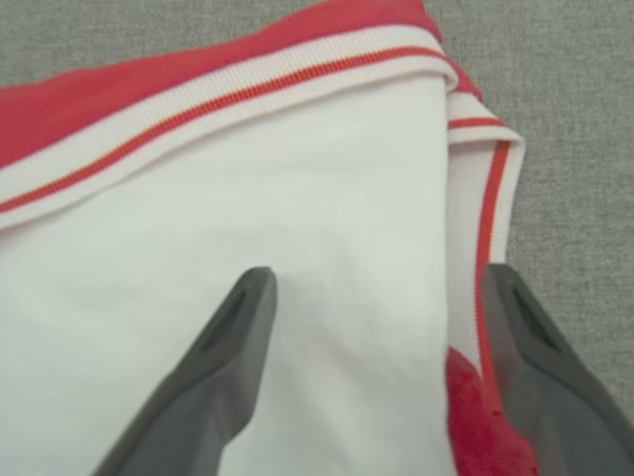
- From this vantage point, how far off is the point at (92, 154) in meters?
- 0.137 meters.
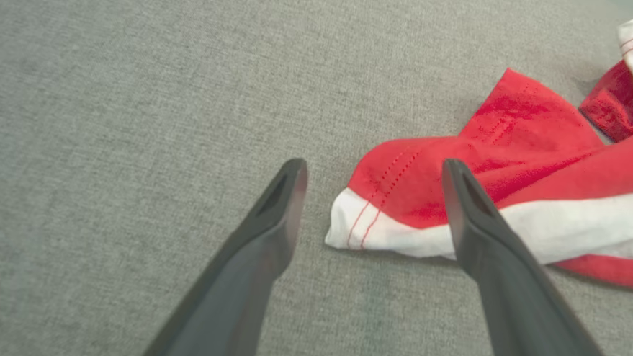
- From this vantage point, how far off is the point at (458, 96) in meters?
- 0.189 meters.
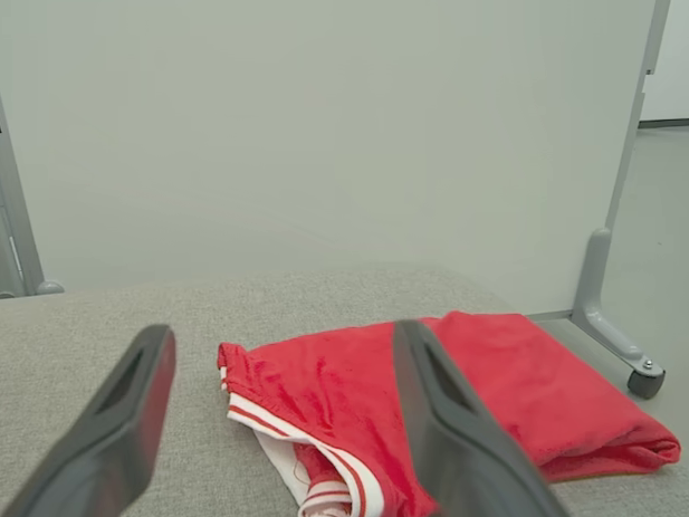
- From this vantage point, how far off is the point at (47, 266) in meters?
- 0.790 meters.
